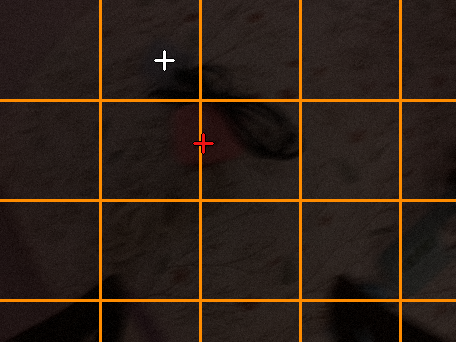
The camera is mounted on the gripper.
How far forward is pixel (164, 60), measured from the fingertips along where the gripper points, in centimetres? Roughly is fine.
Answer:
17
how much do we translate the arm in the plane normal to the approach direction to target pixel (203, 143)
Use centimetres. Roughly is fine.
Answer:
2 left and 1 up
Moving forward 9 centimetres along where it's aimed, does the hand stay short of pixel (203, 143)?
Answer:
Yes
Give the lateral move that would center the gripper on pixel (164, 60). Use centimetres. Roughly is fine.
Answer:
6 left
